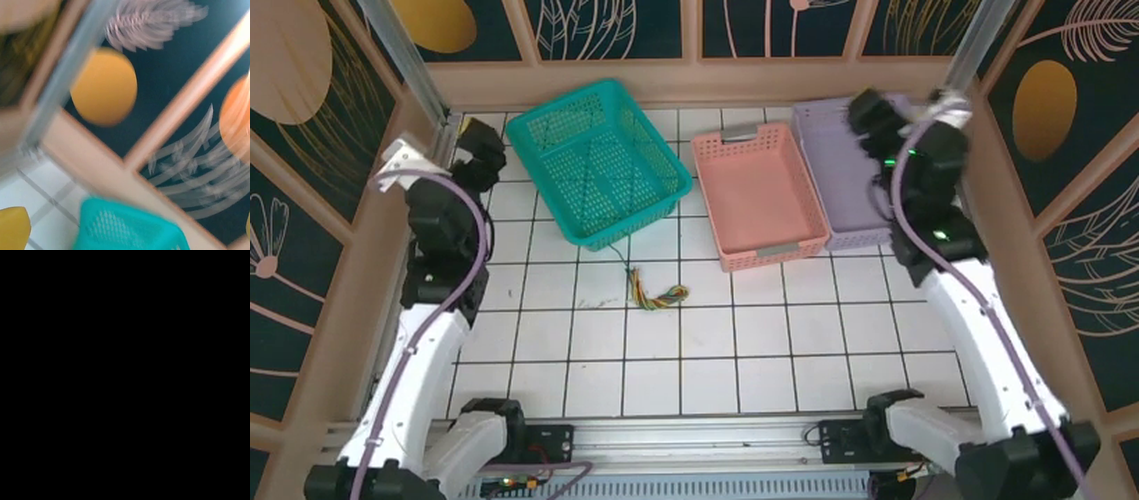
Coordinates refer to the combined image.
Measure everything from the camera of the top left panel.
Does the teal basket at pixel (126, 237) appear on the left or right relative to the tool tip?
Left, no doubt.
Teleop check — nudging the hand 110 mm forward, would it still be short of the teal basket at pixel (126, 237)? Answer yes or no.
Yes.
